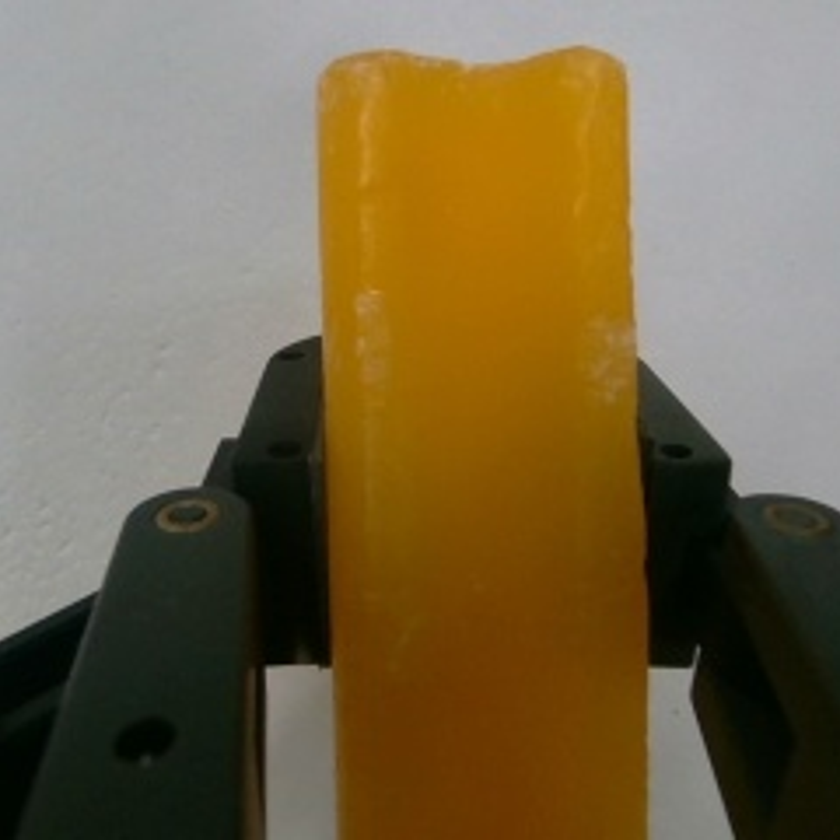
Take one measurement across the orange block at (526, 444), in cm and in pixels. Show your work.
Actual span ≈ 3.3 cm
Opposite edges: (328, 450), (640, 442)
Span in pixels = √((640 - 328)² + (450 - 442)²) = 312 px
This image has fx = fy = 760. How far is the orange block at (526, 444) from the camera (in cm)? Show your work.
Depth = focal length × actual span / span in pixels = 760 × 3.3 / 312 = 8.0 cm
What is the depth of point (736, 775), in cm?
7.2
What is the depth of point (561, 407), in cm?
7.8
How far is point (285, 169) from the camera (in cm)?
16.2
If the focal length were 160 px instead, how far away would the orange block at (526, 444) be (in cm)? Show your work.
Depth = focal length × actual span / span in pixels = 160 × 3.3 / 312 = 1.7 cm
